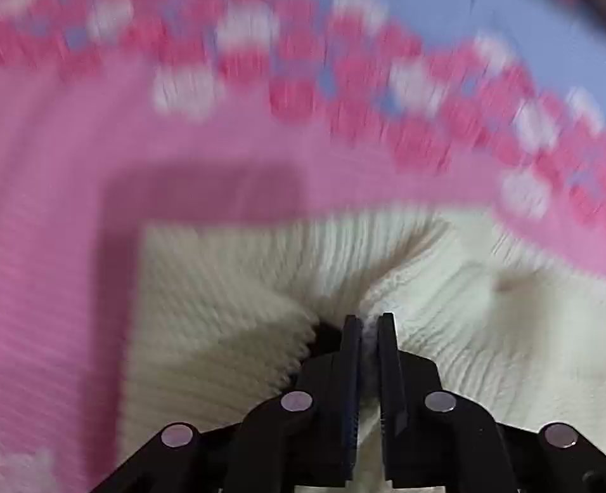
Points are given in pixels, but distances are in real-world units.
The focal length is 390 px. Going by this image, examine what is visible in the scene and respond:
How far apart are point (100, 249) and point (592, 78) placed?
0.38m

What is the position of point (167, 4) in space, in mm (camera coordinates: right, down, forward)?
(-88, -141, 193)

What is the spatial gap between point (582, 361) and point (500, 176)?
0.11m

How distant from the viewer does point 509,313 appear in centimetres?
14.2

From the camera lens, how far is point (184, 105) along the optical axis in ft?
0.58

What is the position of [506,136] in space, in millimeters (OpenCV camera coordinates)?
(120, -66, 204)

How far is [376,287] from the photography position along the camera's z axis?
0.432ft

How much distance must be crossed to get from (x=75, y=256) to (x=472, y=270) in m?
0.17

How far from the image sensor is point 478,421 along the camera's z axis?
6.6 centimetres

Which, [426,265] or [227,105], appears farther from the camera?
[227,105]

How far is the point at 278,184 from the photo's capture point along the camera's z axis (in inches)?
6.77

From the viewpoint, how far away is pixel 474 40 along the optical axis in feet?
0.74

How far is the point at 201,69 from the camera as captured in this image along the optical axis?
0.18 metres

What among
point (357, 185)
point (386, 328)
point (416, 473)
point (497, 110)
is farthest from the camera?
point (497, 110)

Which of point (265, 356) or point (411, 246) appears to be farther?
point (411, 246)

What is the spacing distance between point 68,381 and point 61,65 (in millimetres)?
162

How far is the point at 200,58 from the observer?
0.18 meters

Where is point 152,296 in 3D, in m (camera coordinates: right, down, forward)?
(-0.053, 0.018, 0.129)

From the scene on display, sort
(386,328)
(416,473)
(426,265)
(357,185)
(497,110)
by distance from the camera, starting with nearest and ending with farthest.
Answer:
1. (416,473)
2. (386,328)
3. (426,265)
4. (357,185)
5. (497,110)

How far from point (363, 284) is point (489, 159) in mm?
118

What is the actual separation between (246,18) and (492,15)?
0.622 ft

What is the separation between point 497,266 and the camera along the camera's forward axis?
0.528ft

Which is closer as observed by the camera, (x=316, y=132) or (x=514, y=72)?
(x=316, y=132)
